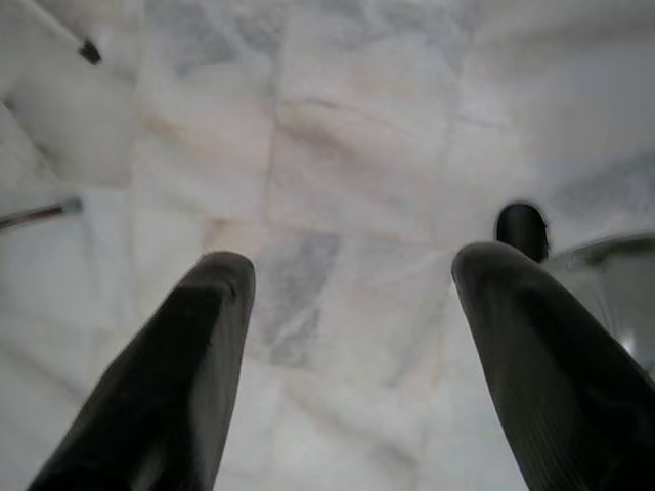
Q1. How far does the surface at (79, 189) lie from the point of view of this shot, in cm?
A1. Looks like 81.6 centimeters.

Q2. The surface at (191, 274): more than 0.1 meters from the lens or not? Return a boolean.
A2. False

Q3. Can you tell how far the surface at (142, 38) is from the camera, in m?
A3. That's 0.725 meters.

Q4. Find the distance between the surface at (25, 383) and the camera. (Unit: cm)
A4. It's roughly 87.7 centimeters from the lens.

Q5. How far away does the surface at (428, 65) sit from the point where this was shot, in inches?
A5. I'd say 23.5 inches.

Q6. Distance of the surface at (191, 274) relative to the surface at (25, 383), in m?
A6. Best guess: 1.050 meters.

